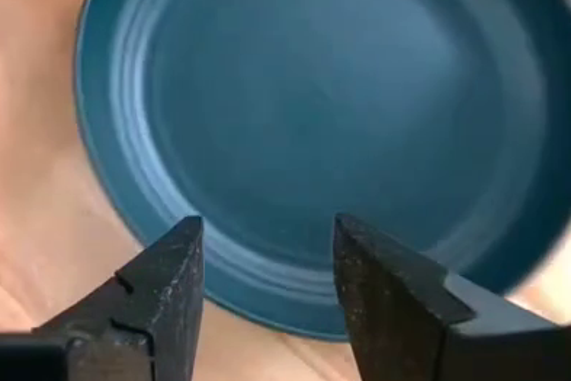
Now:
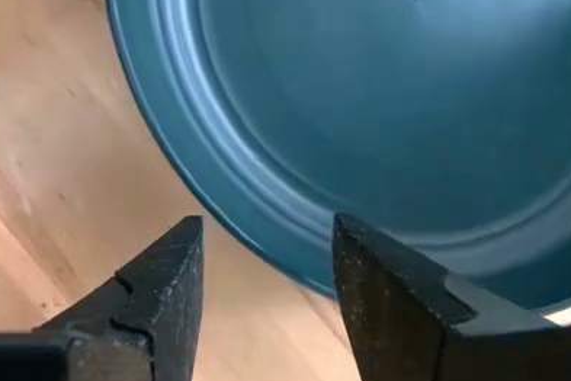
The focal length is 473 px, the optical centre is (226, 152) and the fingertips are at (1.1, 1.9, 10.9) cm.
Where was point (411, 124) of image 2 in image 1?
[342, 185]
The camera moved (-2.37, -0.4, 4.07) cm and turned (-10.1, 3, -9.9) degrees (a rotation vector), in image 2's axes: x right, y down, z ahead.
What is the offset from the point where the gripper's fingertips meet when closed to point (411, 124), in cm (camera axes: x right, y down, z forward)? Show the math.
Match in image 1: (342, 185)
Lens distortion: small
Without the rotation = (342, 185) rotated by (10.1, -3, 9.9) degrees = (316, 119)
Shift in x = 316 − 411 = -95 px
Pixels from centre = 316 − 226 = 90 px
Depth = (focal length × move right − pixels from centre × move ahead) / shift = (473 × (-2.37) − 90 × 4.07) / (-95) = (-1121.01 − 366.3) / (-95) = -1487.31 / (-95) = 15.7 cm
Right of the camera = (x − centre x) × depth / focal length = (411 − 226) × 15.7 / 473 = 6.1 cm
Down from the camera = (y − centre y) × depth / focal length = (124 − 152) × 15.7 / 473 = -0.9 cm
From the fingertips = (right, down, depth) − fingertips = (6.1, -0.9, 15.7) − (1.1, 1.9, 10.9) = (5.0, -2.8, 4.8) cm
Between the fingers? no
